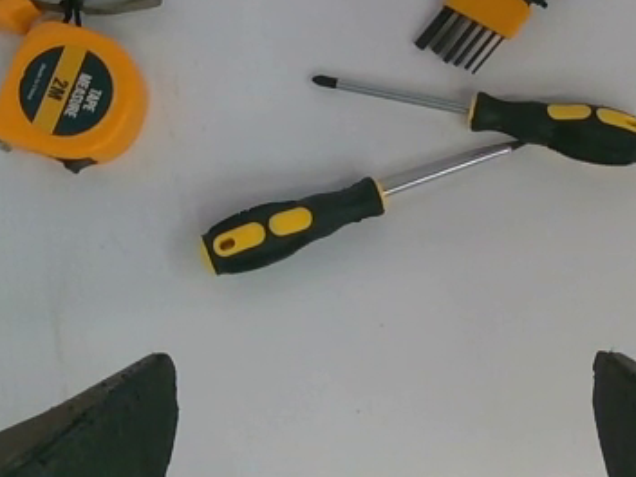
1. If I exchange the positions of the yellow-and-black screwdriver at (582, 130) and the tape measure at (73, 98), which way does the yellow-and-black screwdriver at (582, 130) travel in this photo, right or left?
Left
2. If the wrist camera were remounted upside down, on which side of the tape measure at (73, 98) would the gripper show up in its photos, left or right?
Left
3. Suppose someone pokes the yellow-and-black screwdriver at (582, 130) so it slides left in the picture; does it go toward the centre or away from the centre of the frame?
Toward the centre
